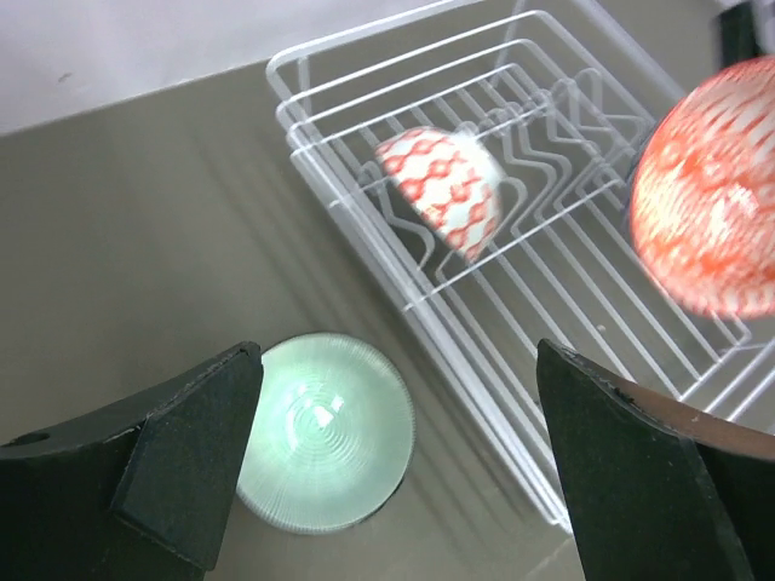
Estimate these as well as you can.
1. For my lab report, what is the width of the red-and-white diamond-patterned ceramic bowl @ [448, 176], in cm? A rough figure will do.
9 centimeters.
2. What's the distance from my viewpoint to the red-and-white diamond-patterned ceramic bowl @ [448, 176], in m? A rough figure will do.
0.31 meters.
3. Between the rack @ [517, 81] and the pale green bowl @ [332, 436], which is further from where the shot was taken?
The rack.
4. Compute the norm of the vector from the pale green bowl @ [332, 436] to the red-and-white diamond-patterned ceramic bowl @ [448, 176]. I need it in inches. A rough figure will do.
7 inches.
